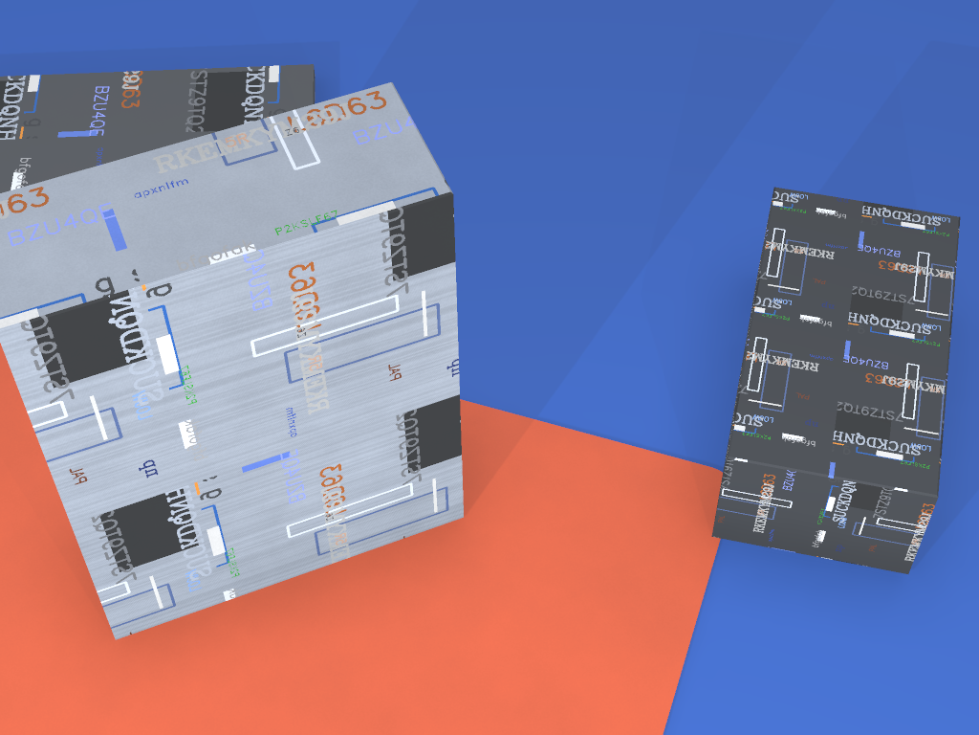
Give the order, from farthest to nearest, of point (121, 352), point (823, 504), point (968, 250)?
point (968, 250)
point (823, 504)
point (121, 352)

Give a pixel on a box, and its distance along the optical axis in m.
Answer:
(842,382), 0.737 m

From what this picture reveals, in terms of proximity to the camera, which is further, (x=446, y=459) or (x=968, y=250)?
(x=968, y=250)

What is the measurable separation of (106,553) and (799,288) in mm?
335

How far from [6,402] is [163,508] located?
180mm

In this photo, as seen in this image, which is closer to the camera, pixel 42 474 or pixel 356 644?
pixel 356 644

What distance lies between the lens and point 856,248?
30.90 inches

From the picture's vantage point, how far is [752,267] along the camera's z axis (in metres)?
0.866

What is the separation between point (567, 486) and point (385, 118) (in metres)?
0.233

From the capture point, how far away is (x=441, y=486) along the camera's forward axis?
743 millimetres

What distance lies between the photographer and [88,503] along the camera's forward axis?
2.136ft

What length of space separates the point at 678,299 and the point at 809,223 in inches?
3.47

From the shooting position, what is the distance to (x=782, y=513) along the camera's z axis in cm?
73.6

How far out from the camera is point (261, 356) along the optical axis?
0.624 m

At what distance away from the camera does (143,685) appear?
72.1 centimetres

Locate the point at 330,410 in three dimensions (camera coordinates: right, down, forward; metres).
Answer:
(-0.064, 0.017, 0.667)

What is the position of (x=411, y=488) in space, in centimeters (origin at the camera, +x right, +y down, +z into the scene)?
(-3.5, 5.4, 73.5)

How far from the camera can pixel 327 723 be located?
709 mm
